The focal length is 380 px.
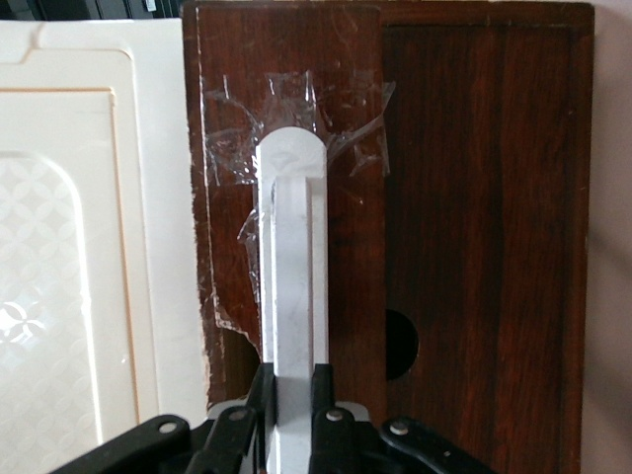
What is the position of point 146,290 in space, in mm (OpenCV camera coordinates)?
(-95, 27, 210)

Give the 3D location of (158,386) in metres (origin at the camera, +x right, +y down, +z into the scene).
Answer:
(-0.091, 0.082, 0.216)

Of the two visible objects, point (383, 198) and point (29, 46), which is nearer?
point (383, 198)

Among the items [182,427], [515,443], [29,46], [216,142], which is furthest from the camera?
[515,443]

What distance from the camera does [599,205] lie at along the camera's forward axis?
0.202 metres

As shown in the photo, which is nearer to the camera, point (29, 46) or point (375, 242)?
point (375, 242)

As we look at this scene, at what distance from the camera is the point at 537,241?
20.9 cm

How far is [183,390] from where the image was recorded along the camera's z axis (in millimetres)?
217

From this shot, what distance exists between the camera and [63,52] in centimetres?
19.6

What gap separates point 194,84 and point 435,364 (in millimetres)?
194

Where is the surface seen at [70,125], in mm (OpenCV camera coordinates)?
(-131, -61, 200)

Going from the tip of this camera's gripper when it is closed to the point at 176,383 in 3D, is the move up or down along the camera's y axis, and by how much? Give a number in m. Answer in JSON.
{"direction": "down", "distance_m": 0.028}

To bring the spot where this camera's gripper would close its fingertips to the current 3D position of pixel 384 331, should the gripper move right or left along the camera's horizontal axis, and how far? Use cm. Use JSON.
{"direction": "right", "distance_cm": 4.3}

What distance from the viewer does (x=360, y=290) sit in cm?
17.5

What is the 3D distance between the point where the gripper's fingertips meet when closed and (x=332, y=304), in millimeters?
32

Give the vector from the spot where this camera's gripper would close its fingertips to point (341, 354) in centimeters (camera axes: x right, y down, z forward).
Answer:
(2.2, -0.1, 1.3)

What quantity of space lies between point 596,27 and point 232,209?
0.210 m

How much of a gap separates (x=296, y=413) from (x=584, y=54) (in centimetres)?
22.6

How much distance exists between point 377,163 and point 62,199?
168 millimetres

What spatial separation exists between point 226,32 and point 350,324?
0.137 meters

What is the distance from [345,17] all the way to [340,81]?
2.6cm

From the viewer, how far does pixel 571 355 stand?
0.706ft

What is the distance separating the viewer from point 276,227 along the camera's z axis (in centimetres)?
13.3

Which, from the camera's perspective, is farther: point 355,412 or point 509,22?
point 509,22

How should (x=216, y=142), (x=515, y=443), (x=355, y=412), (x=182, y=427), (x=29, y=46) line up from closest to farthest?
1. (x=182, y=427)
2. (x=355, y=412)
3. (x=216, y=142)
4. (x=29, y=46)
5. (x=515, y=443)

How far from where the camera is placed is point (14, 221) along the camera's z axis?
0.205 meters

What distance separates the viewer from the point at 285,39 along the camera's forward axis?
0.523ft
